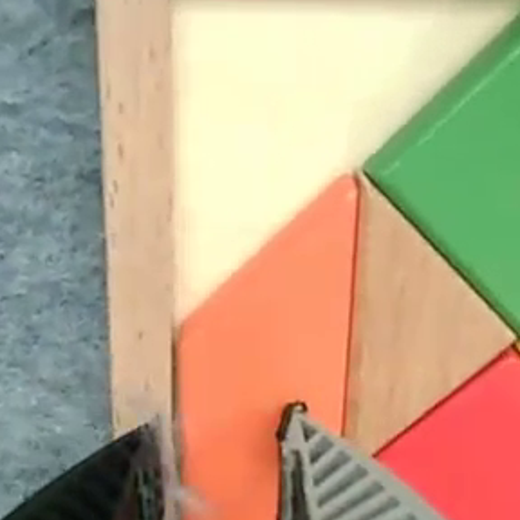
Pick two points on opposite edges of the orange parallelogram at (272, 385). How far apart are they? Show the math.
True size ≈ 2.6 cm
Edges: (178, 379), (344, 390)
Apparent size = √((344 - 178)² + (390 - 379)²) = 166 px
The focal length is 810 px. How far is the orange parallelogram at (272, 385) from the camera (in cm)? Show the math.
Distance = focal length · true size / apparent size = 810 · 2.6 / 166 = 12.7 cm
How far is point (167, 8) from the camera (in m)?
0.105
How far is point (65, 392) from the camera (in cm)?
13.6
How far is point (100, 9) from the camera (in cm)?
10.5
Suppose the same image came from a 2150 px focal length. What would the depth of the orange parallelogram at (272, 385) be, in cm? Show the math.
Distance = focal length · true size / apparent size = 2150 · 2.6 / 166 = 33.7 cm
